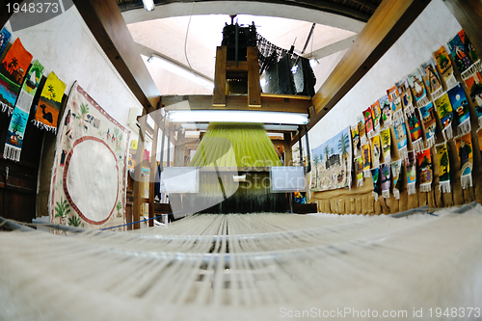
What's the depth to pixel (190, 204)? Measure in meters. No need to be exact. Number only.
=> 2.5
Are the camera and the fluorescent light tube at (236, 117) separated by more than 1 meter?
=> Yep.
Check if pixel (3, 85) is closer to camera than the patterned textile on wall at (90, 166).
=> Yep.
So is pixel (272, 203) further from the camera than 5 meters, would you say?
=> Nope.
